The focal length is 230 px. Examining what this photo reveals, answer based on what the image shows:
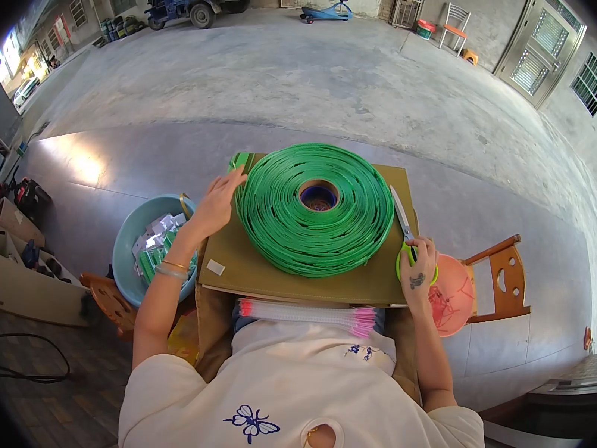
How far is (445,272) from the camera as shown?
2.033 ft

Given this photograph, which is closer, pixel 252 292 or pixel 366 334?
pixel 366 334

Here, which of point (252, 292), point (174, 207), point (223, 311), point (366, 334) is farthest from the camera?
point (174, 207)

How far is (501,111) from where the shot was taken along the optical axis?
1.564 m

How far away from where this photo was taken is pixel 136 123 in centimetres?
137.1

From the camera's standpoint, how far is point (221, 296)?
1.697 feet

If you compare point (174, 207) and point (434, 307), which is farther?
point (174, 207)

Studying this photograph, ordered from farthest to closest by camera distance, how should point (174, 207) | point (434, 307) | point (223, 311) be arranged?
point (174, 207) > point (434, 307) > point (223, 311)

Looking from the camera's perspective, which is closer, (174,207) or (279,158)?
(279,158)

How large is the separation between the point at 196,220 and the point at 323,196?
0.920 ft

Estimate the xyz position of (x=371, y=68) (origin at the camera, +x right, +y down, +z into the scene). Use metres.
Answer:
(0.628, -1.371, 1.599)

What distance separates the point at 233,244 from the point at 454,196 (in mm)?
1240

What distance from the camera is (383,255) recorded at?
0.438 m

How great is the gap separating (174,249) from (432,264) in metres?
0.450

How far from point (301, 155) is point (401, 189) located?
0.257m

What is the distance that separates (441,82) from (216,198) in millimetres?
2404

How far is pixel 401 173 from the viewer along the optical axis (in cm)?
54.6

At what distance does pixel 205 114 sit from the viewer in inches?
52.97

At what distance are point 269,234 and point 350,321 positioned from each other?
0.216 metres

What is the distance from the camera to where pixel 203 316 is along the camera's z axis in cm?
40.6

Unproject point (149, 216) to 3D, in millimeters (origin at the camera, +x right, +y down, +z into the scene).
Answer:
(-496, -27, 649)

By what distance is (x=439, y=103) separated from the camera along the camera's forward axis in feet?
4.824

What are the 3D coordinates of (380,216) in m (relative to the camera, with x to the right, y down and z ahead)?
(0.159, -0.015, 0.425)
